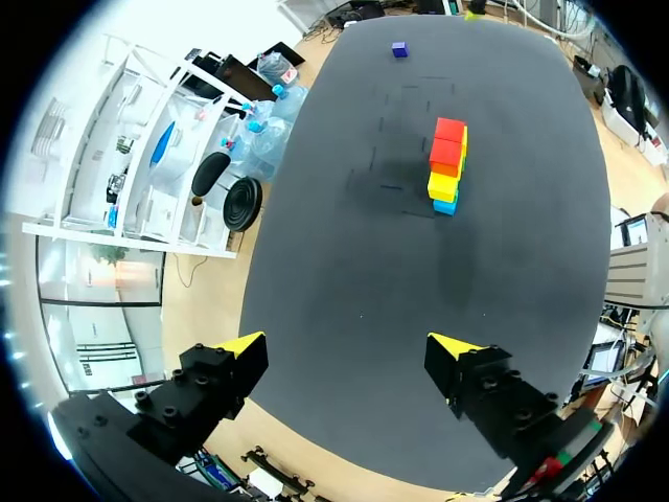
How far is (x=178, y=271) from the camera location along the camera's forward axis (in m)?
2.076

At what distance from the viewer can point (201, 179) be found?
37.00 inches

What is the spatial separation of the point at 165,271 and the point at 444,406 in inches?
131.00

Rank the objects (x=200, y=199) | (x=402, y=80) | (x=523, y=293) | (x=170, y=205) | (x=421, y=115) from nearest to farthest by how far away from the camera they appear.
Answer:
(x=523, y=293) → (x=421, y=115) → (x=402, y=80) → (x=170, y=205) → (x=200, y=199)

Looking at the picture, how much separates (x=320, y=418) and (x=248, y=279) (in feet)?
1.075

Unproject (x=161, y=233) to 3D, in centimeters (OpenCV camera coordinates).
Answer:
(-111.7, -13.4, 99.2)

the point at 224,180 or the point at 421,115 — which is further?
the point at 224,180

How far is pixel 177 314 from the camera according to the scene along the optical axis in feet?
6.681

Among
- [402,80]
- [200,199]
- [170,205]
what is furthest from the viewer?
[200,199]

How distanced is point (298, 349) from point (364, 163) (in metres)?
0.354

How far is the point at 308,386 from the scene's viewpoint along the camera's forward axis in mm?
359

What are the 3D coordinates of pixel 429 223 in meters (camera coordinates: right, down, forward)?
(0.123, -0.048, 0.303)

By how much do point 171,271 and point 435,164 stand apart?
9.992 feet

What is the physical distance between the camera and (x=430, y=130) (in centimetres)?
31.1

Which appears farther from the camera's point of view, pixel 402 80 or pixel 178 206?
pixel 178 206

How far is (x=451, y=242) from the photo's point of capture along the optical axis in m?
0.287

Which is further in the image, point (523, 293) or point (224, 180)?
point (224, 180)

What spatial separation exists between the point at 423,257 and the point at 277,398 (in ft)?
1.344

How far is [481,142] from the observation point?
0.272 metres

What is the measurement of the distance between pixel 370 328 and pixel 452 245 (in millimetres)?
174

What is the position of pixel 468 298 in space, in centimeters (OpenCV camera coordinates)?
(17.2, 6.0, 26.8)

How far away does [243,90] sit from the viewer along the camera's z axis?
1178 millimetres

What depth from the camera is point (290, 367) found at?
1.246 ft
